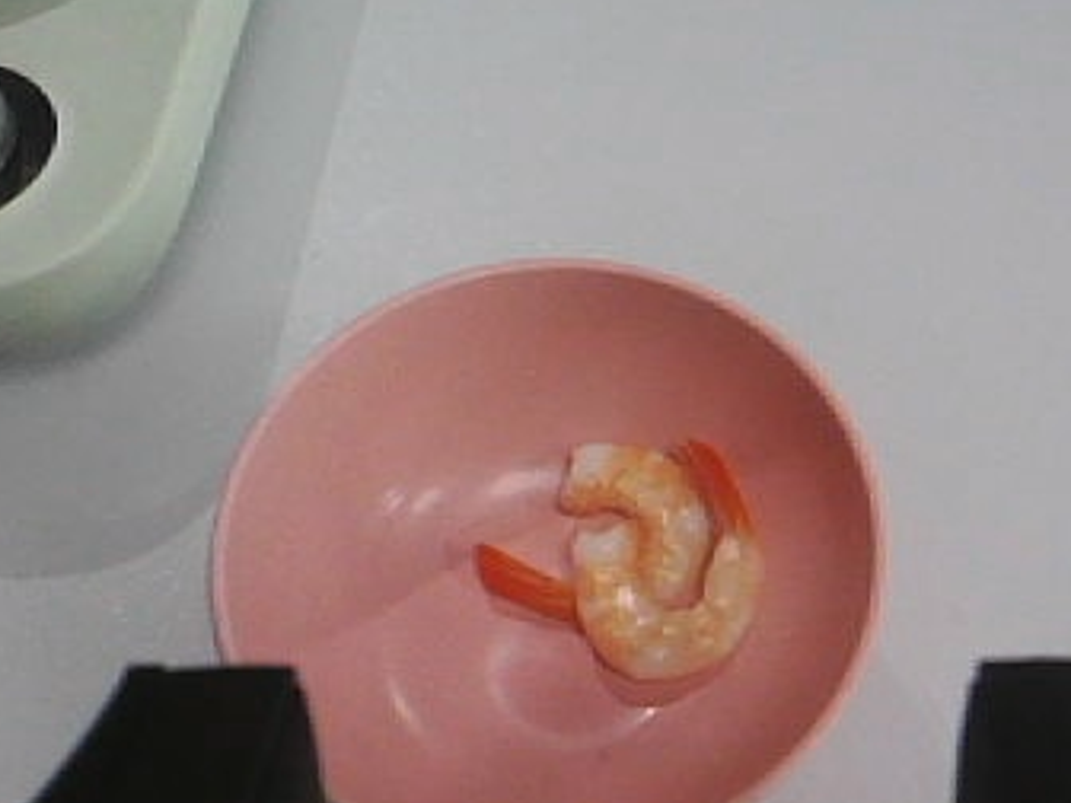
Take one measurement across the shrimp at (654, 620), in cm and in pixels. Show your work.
Real size ≈ 3.7 cm
Endpoints: (608, 528), (682, 676)
Size in the image = sqrt((682 - 608)^2 + (676 - 528)^2) = 165 px
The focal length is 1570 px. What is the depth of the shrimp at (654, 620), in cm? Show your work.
Distance from the camera = focal length * real size / size in the image = 1570 * 3.7 / 165 = 35.2 cm
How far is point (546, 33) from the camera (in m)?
0.470
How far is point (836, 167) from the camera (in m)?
0.439
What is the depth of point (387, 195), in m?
0.437
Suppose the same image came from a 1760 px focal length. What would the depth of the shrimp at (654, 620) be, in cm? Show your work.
Distance from the camera = focal length * real size / size in the image = 1760 * 3.7 / 165 = 39.5 cm
